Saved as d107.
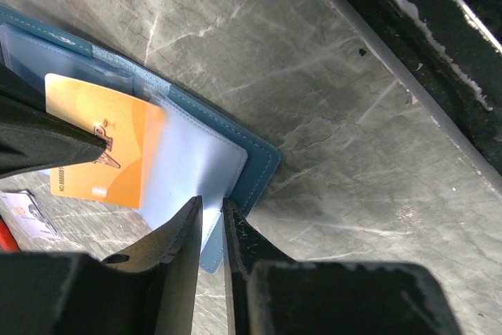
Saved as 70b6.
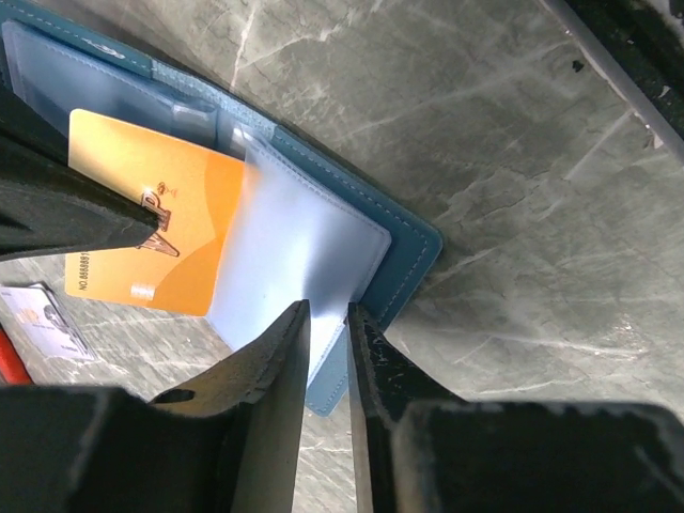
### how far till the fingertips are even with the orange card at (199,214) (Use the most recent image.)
Approximately 2.9 cm.

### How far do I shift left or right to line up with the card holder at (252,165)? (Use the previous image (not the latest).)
1.8 cm right.

